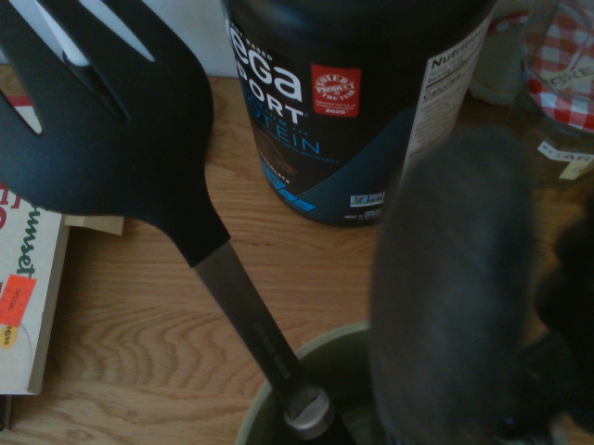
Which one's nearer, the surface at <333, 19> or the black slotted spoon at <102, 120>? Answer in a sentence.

I'd say the black slotted spoon at <102, 120>.

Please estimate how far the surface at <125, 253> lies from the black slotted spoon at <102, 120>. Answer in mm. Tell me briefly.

Somewhere around 263mm.

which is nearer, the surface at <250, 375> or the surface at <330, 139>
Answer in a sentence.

It's the surface at <330, 139>.

